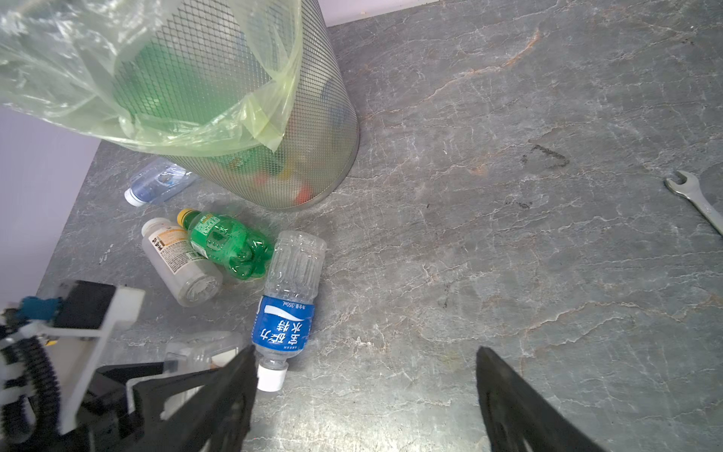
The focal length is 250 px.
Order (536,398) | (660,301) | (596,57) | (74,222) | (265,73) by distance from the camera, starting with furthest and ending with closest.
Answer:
1. (74,222)
2. (596,57)
3. (660,301)
4. (265,73)
5. (536,398)

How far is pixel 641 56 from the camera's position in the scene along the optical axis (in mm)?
315

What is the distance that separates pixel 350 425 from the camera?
0.277 metres

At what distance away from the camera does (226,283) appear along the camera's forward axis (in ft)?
1.233

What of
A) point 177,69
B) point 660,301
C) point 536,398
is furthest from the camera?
point 660,301

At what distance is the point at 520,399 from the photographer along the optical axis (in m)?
0.067

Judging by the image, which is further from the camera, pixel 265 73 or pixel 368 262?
pixel 368 262

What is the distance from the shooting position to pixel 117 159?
1.788ft

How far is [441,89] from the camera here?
377 millimetres

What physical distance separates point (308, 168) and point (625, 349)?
0.362 metres

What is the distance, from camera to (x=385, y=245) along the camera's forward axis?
1.076ft

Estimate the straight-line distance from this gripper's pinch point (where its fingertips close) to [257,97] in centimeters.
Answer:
18.2

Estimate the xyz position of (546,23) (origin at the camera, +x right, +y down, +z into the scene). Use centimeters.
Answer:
(26.0, -26.1, 36.4)

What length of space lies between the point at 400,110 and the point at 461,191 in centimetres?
15.2

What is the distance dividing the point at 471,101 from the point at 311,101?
232 millimetres

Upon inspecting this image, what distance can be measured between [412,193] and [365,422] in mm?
255

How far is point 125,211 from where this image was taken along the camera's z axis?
487 mm

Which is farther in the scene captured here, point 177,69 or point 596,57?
point 596,57

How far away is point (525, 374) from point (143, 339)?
0.516 metres

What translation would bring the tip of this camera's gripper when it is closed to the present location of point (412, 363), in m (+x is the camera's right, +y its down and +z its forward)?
(0.053, 0.100, 0.185)

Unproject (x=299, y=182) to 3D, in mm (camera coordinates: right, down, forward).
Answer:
(-82, -41, 315)

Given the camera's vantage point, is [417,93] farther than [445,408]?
Yes

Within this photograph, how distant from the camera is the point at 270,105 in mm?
201

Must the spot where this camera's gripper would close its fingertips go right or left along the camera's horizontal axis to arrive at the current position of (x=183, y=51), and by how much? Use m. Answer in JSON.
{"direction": "left", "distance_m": 0.109}

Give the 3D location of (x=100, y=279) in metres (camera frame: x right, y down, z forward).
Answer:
(-0.470, 0.103, 0.450)

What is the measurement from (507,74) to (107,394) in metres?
0.529

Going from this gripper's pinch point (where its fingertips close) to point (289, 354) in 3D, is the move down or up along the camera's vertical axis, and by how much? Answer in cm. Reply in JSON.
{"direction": "down", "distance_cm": 8.8}
